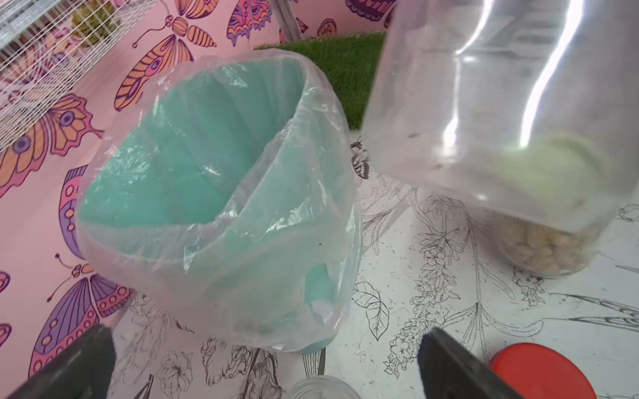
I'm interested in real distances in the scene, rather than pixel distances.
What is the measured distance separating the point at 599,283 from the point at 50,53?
0.723 m

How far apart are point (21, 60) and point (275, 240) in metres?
0.474

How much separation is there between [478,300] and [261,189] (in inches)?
11.51

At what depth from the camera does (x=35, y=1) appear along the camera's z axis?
34.1 cm

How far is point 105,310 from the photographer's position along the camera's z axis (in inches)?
20.79

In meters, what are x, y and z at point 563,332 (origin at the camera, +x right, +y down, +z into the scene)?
(0.220, 0.112, 0.346)

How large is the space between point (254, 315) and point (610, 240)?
0.366 meters

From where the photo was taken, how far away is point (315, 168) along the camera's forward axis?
8.80 inches

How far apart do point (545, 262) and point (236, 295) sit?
286 mm

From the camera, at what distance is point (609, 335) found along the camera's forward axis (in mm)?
336

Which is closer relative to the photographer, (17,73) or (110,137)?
(110,137)

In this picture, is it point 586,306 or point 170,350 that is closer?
point 586,306

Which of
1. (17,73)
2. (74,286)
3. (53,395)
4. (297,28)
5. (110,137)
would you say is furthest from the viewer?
(297,28)

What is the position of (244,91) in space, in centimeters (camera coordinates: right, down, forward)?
(-8.3, -11.1, 32.3)

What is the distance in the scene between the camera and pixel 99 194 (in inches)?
10.75

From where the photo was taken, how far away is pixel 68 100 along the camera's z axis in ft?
1.404

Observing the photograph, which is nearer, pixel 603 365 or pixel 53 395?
pixel 53 395

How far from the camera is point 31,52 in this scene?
0.374 metres

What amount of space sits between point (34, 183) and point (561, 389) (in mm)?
644

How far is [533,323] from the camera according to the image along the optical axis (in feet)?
1.165

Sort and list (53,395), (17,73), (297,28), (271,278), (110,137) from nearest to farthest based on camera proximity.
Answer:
(53,395) → (271,278) → (110,137) → (17,73) → (297,28)

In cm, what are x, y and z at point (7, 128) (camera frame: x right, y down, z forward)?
(-43.8, -9.2, 36.6)

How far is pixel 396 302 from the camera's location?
0.399 meters
